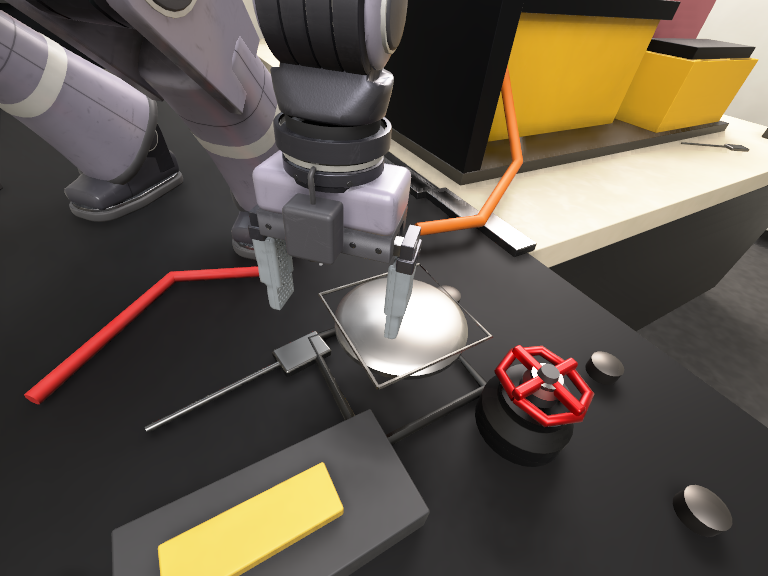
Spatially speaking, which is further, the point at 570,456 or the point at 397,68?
the point at 397,68

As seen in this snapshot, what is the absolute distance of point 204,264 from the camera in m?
0.536

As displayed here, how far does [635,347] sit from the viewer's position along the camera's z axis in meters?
0.477

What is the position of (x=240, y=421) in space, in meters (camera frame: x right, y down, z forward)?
(-0.142, 0.132, 0.361)

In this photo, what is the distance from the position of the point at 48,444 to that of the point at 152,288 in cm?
19.7

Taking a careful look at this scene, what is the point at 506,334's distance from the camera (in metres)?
0.477

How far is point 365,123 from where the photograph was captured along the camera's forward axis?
0.640 ft

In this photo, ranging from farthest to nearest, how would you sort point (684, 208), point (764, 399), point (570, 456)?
point (764, 399) → point (684, 208) → point (570, 456)

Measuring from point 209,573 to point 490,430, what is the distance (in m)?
0.249

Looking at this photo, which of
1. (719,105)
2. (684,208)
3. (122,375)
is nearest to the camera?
(122,375)

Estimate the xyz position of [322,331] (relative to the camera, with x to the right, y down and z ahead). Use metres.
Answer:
(-0.075, 0.053, 0.443)

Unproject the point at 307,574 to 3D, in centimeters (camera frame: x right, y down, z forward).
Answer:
(-5.2, 19.6, 24.9)

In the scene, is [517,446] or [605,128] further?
[605,128]

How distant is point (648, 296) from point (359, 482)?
1.278 meters

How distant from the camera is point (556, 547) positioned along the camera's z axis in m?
0.300

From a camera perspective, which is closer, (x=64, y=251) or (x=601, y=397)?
(x=601, y=397)

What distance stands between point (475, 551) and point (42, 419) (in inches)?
16.23

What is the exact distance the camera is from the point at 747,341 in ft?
4.960

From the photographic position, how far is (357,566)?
0.889 feet

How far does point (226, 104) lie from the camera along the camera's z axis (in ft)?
1.111

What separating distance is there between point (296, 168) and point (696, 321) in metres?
1.977

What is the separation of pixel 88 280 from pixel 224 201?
0.259 metres

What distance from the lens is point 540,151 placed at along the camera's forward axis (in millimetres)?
925
